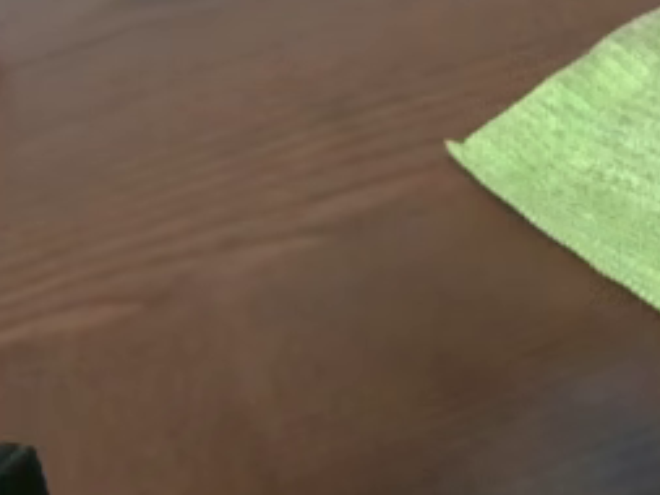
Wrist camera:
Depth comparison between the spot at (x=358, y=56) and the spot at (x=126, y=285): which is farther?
the spot at (x=358, y=56)
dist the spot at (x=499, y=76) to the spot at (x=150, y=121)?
169 millimeters
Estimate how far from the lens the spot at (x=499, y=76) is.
363 millimeters
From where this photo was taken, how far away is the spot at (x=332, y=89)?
391 millimeters
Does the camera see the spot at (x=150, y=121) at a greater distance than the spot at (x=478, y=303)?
yes
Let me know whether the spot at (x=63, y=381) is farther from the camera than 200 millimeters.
yes
